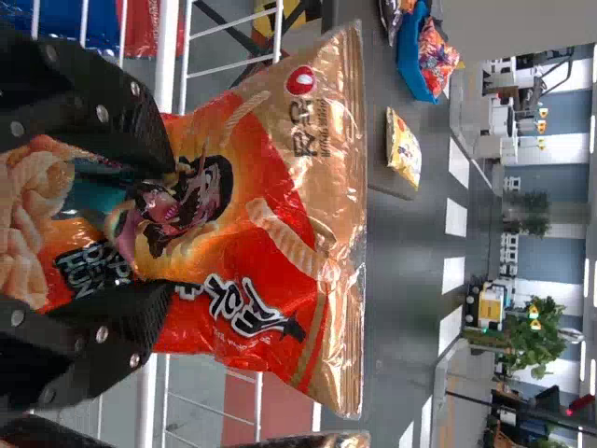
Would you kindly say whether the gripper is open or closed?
The gripper is closed around a snack bag.
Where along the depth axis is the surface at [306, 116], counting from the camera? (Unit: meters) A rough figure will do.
About 0.14 metres.
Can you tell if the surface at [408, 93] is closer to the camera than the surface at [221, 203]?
No.
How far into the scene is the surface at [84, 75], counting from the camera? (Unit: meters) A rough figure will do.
About 0.12 metres.
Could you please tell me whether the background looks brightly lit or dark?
Brightly lit
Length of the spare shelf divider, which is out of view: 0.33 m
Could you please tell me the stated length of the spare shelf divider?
The spare shelf divider is stated to be 0.33 m long.
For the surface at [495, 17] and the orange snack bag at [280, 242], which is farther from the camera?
The surface at [495, 17].
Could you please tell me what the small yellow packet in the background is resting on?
A dark grey surface
